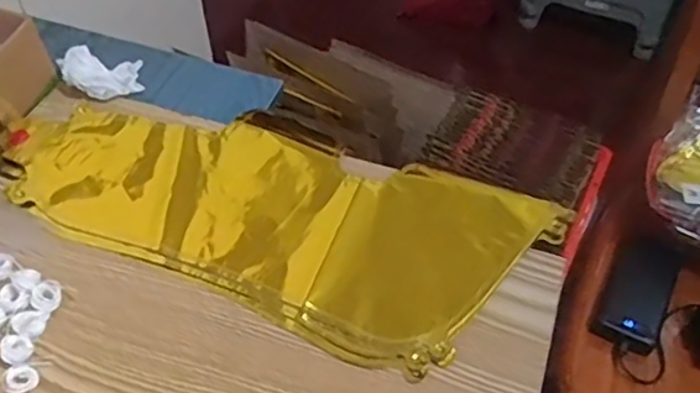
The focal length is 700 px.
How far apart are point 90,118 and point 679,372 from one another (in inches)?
30.81

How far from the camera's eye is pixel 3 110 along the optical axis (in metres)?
0.580

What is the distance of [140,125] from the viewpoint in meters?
0.587

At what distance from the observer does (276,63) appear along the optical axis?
80.8 cm

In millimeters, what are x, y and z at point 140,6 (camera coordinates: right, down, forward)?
(-483, -437, 1608)

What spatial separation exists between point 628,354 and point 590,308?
0.233 ft

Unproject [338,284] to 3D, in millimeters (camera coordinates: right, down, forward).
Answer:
(-8, 63, 495)

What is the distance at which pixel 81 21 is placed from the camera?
5.250 ft

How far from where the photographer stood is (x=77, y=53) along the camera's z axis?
624mm

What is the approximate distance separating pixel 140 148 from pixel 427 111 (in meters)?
0.482

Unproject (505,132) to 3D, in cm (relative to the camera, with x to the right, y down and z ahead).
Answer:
(21.3, -8.7, 95.2)

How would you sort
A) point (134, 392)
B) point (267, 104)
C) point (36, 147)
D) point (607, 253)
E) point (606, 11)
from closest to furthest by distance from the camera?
point (134, 392) < point (36, 147) < point (267, 104) < point (607, 253) < point (606, 11)

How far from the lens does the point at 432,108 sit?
0.964m

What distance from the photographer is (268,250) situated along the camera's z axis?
519mm

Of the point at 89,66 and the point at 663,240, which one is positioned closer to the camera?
the point at 89,66

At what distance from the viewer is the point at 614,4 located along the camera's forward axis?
1.899m

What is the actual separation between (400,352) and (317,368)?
0.057m

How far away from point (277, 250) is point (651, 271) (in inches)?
25.99

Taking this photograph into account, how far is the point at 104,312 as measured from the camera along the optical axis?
49.0cm

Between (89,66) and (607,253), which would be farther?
(607,253)

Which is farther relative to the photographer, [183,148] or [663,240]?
[663,240]

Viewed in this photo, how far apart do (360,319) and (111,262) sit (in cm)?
19.0

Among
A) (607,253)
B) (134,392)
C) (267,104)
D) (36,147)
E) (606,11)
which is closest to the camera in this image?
(134,392)
